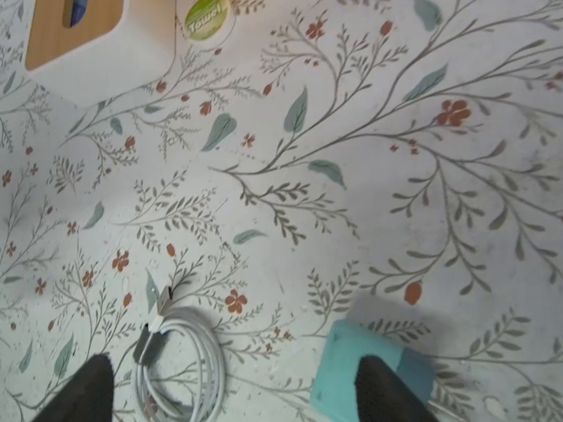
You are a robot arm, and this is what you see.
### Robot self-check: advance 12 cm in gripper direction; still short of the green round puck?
Yes.

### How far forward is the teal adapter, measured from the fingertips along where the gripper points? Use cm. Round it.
About 4 cm.

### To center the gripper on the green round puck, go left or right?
Left.

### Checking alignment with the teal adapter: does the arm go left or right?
Right.

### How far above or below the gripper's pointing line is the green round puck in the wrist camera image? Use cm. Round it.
Up: 7 cm.

